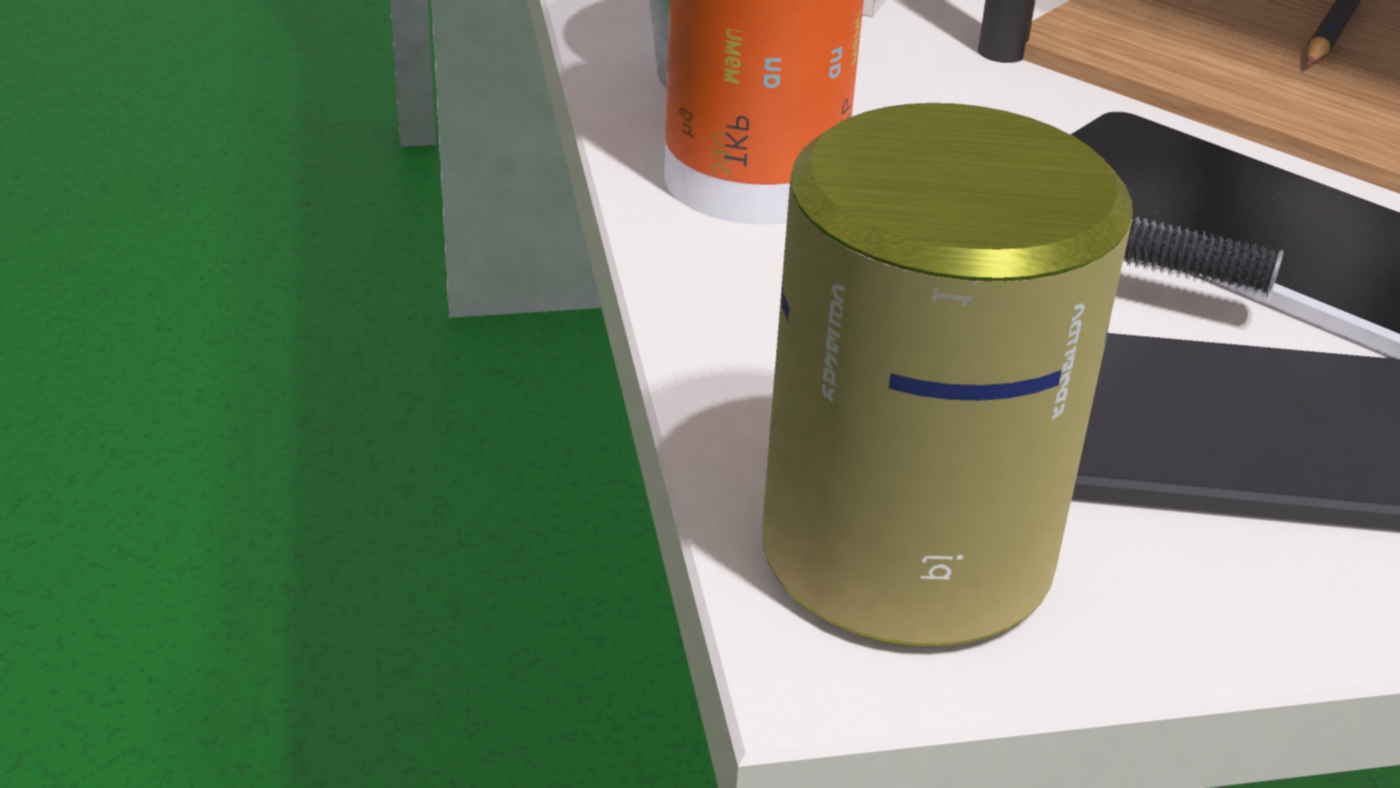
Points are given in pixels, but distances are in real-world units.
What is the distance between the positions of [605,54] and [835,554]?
329mm

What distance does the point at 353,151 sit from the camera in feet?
8.10

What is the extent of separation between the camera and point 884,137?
38.0cm

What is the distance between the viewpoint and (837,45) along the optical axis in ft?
1.76

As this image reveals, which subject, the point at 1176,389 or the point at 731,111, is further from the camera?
the point at 731,111

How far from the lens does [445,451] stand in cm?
190.9

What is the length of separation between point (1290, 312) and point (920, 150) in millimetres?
208

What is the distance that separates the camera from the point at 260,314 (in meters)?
2.12

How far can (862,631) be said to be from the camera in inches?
15.83

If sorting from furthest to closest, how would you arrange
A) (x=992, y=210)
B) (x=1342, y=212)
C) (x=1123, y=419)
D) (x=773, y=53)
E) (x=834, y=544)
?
(x=1342, y=212)
(x=773, y=53)
(x=1123, y=419)
(x=834, y=544)
(x=992, y=210)

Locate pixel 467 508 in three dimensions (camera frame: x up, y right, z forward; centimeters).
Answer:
(-12.3, -24.9, 183.0)

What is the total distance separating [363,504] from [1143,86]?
131.4 centimetres

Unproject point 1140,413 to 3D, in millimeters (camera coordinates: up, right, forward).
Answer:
(-5, 122, 473)

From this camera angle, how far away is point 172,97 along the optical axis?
8.477 feet

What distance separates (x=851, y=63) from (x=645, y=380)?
0.14 meters

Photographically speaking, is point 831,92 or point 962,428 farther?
point 831,92

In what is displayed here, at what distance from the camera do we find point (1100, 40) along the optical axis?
2.230ft
